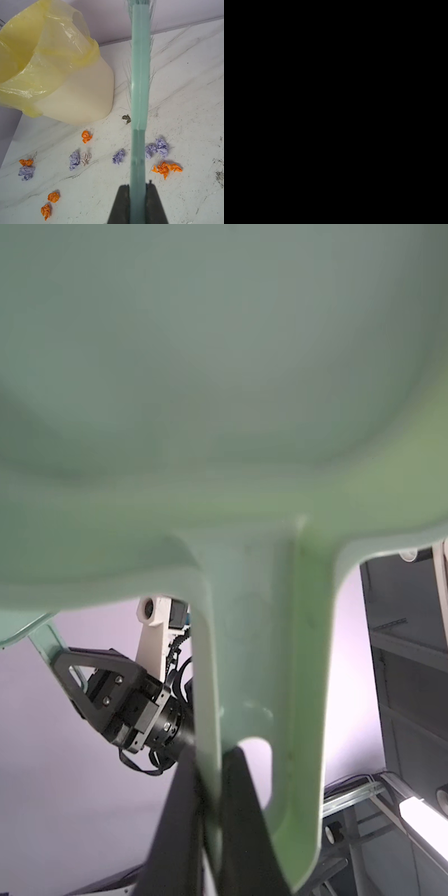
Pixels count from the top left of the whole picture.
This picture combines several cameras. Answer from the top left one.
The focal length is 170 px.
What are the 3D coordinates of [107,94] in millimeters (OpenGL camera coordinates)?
(-8, 51, -501)

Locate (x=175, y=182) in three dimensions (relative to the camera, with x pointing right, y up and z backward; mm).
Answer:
(137, -138, -358)

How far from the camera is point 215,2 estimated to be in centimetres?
40.5

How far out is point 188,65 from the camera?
16.69 inches

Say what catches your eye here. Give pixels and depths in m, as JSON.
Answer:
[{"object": "yellow-lined bin", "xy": [53, 67], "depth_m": 0.336}, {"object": "green brush", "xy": [140, 81], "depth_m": 0.093}]

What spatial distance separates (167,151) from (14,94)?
33.4cm

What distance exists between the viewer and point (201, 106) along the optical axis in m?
0.373

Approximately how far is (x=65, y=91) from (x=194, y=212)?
34.5 cm

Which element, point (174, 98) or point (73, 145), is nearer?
point (174, 98)

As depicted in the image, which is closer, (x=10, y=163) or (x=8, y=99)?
(x=8, y=99)

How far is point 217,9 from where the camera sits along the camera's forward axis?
42.1 cm

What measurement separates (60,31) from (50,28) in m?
0.019

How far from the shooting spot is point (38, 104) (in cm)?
40.3

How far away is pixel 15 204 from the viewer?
0.613m

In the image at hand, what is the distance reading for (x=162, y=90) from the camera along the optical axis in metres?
0.445

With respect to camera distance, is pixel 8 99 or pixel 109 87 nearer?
pixel 8 99

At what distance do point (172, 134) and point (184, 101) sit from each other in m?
0.085

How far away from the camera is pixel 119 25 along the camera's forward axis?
0.577 meters
